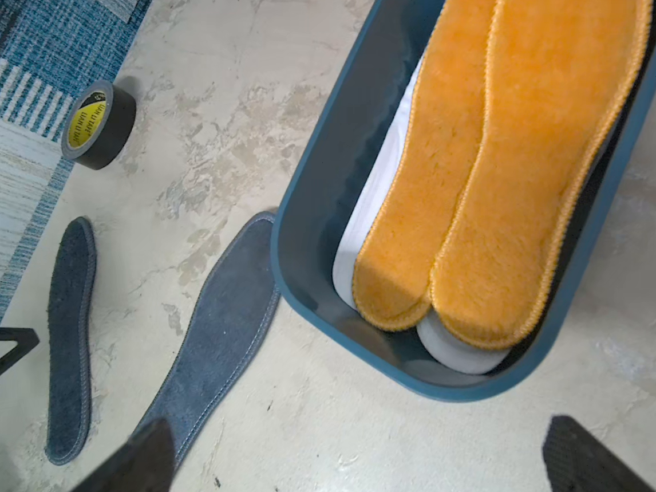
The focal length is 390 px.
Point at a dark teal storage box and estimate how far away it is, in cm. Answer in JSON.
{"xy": [338, 160], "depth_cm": 26.2}
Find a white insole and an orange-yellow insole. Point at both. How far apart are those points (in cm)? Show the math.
White insole: pixel (471, 361), depth ≈ 20.9 cm
Orange-yellow insole: pixel (574, 10), depth ≈ 20.3 cm
Difference in the image plane ≈ 18.2 cm
Depth difference = 20.9 - 20.3 = 0.6 cm
Distance = √(difference in the image plane² + depth difference²) = √(18.2² + 0.6²) = 18.2 cm
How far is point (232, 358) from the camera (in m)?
0.305
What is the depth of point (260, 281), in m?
0.313
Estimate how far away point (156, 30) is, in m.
0.542
